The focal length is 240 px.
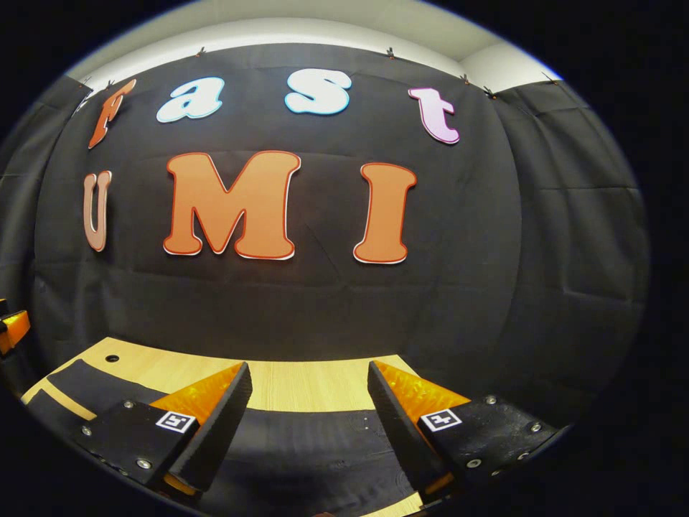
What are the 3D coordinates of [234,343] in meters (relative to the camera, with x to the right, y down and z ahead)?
(-0.302, 0.274, 0.552)

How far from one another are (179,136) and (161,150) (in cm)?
6.8

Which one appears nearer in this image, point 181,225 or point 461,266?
point 181,225

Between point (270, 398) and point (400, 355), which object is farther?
point (400, 355)

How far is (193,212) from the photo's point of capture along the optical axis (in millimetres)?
463

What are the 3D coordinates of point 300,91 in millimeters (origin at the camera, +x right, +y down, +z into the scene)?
(-97, -548, 488)

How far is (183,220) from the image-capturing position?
0.458m

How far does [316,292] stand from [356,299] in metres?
0.114

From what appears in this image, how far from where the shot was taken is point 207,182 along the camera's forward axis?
0.460 metres

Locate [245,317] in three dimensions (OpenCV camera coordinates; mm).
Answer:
(-254, 175, 544)

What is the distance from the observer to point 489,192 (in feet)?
2.110

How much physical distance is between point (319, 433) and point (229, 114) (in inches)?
35.37

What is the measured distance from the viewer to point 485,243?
67.6 cm

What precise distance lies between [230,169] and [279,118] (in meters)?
0.209

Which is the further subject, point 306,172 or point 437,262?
point 437,262

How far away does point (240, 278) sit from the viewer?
0.520 metres

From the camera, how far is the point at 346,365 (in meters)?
0.639

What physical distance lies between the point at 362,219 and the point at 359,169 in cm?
14.9

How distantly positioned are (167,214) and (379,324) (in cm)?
68.2

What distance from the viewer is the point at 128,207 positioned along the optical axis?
1.339 feet

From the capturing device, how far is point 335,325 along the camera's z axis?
0.614 m
